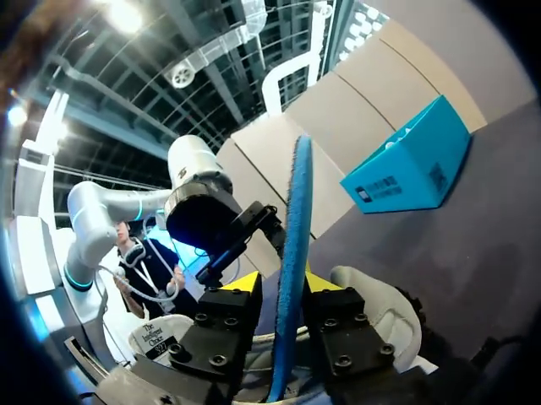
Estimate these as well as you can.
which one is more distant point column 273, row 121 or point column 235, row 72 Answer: Point column 235, row 72
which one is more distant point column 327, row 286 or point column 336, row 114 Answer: Point column 336, row 114
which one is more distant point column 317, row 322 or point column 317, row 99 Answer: Point column 317, row 99
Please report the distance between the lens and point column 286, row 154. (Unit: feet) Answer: Approx. 5.5 ft
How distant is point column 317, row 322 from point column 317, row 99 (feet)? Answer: Approx. 6.9 ft
